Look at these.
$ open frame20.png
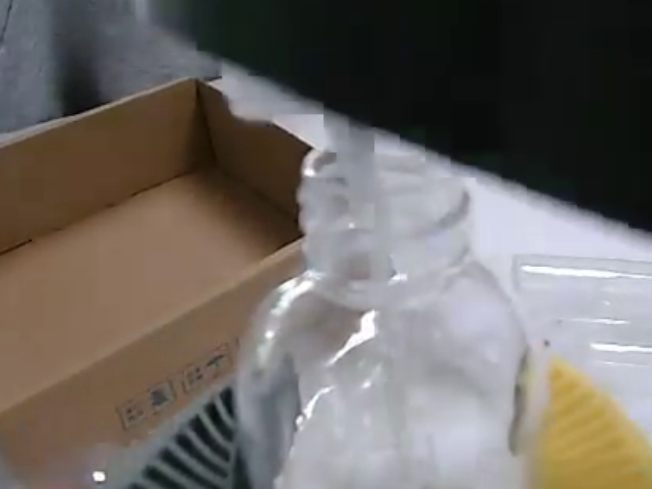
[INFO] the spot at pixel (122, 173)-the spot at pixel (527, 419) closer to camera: The spot at pixel (527, 419).
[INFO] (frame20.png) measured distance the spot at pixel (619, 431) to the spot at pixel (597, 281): 9.2 inches.
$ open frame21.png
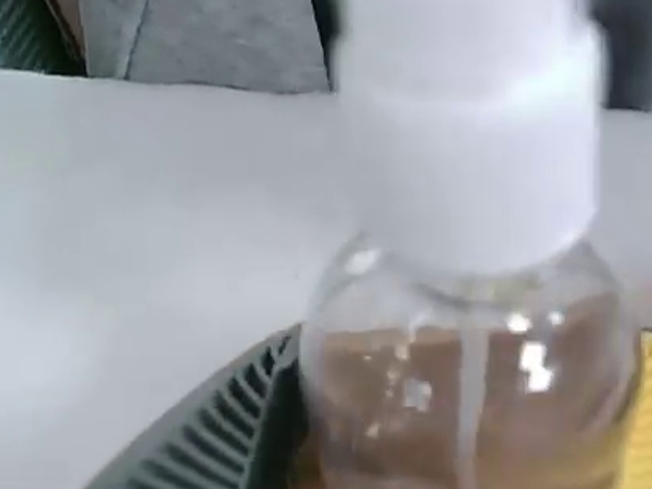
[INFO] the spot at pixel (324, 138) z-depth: 10.5 inches.
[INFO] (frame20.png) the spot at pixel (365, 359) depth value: 3.8 inches.
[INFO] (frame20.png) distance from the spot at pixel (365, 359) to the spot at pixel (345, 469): 0.6 inches.
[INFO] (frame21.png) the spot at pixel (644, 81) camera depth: 11.0 inches.
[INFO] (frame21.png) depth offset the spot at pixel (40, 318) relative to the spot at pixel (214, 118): -2.3 inches.
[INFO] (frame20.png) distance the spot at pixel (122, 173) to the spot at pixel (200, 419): 12.8 inches.
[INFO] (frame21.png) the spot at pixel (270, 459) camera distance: 4.2 inches.
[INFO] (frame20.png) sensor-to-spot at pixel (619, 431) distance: 3.9 inches.
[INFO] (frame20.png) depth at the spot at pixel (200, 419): 4.2 inches.
